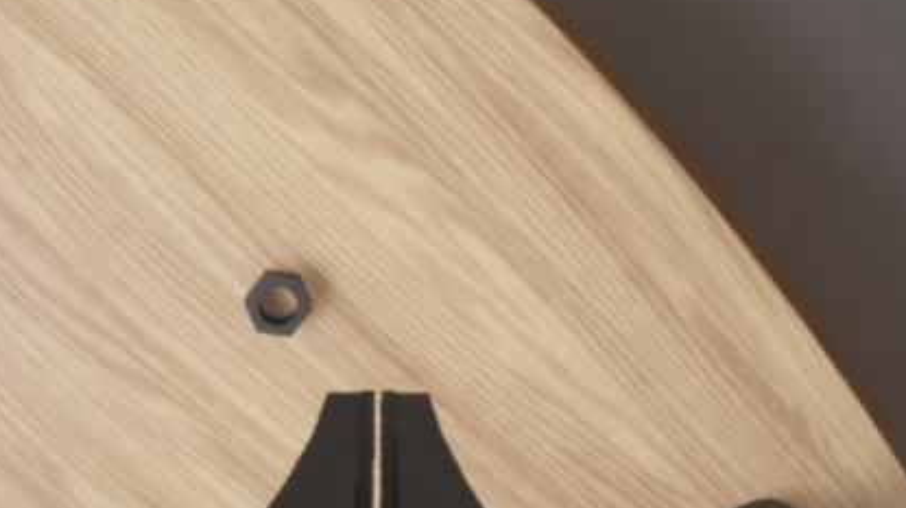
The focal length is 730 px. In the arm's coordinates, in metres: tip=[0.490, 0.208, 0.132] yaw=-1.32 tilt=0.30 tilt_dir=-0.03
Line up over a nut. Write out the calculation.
Nut: at (269, 321)
Where the gripper would land: (337, 221)
Gap right in the picture ≈ -0.029 m
Gap up in the picture ≈ -0.042 m
Picture right, in the arm's axes = (cos(yaw), sin(yaw)) = (cos(-1.32), sin(-1.32)) = (0.248, -0.969)
Picture up, in the arm's axes = (-sin(yaw), cos(yaw)) = (0.969, 0.248)
Move = gap right × picture right + gap up × picture up = -0.029 × (0.248, -0.969) + (-0.042) × (0.969, 0.248) = (-0.048, 0.018) m
Goal = tip + move = (0.490, 0.208) + (-0.048, 0.018) = (0.442, 0.226) m
Distance to move = √((-0.048)² + 0.018²) = 0.051 m
Lined up to begin with (within 0.02 m)? 0.051 ≥ 0.02, so no
